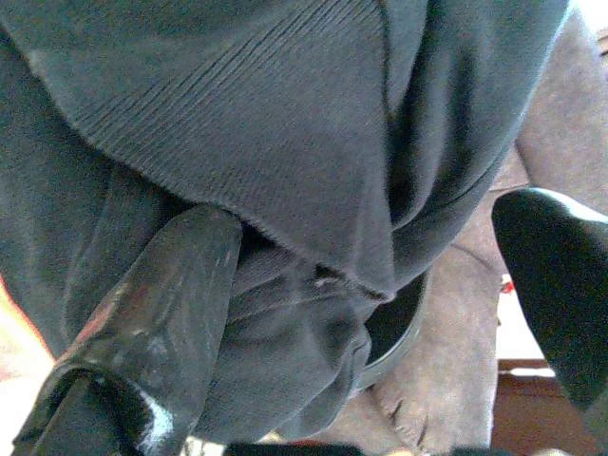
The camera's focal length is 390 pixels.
From where the picture was taken, the dark cloth near (x=237, y=114) is about 8.8 centimetres away.
Point (x=54, y=21) lies at a distance from the dark cloth near (x=237, y=114) of about 4.2 centimetres.
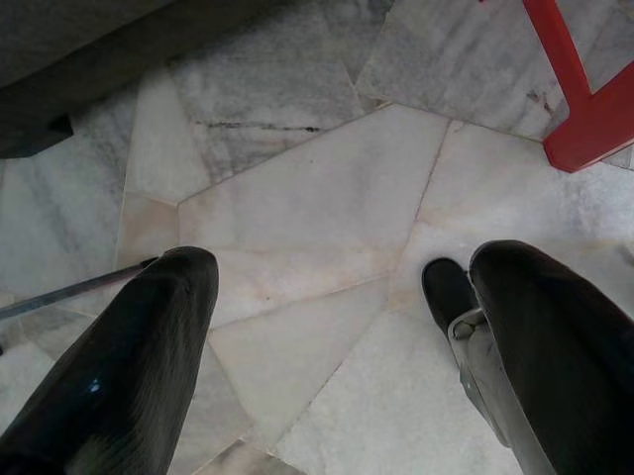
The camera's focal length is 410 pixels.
From where the picture was taken, the stool leg near (x=583, y=110) is about 47.5 centimetres away.
The stool leg near (x=583, y=110) lies at a distance from point (x=229, y=143) of about 51.9 centimetres.
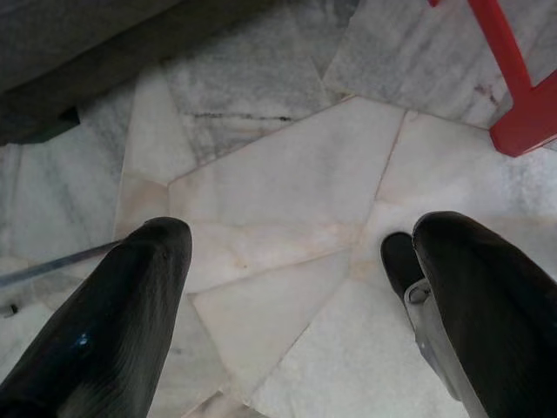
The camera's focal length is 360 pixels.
From where the picture was taken, point (x=516, y=91) is about 48.4 centimetres away.
Point (x=494, y=16) lies at a distance from the stool near (x=513, y=79) of about 8.7 centimetres.
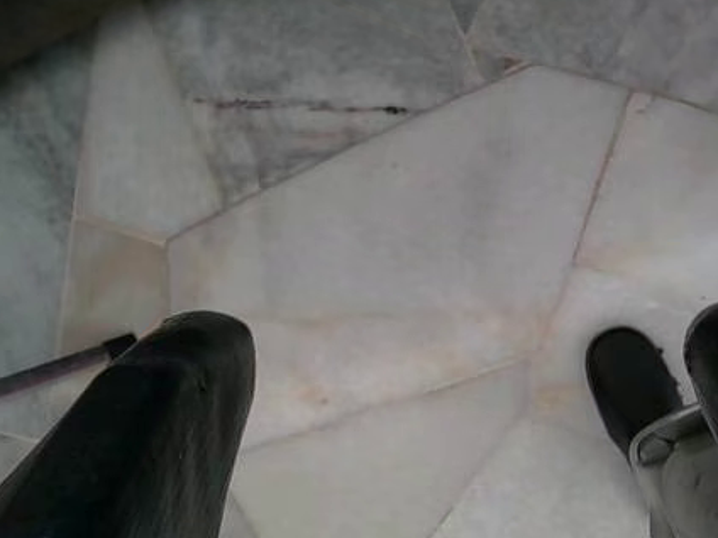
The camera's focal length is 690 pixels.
From where the picture was taken, the marble floor near (x=388, y=212) is about 67.1 centimetres away.
Point (x=71, y=411) lies at a distance from the marble floor near (x=388, y=212) of about 60.6 centimetres.
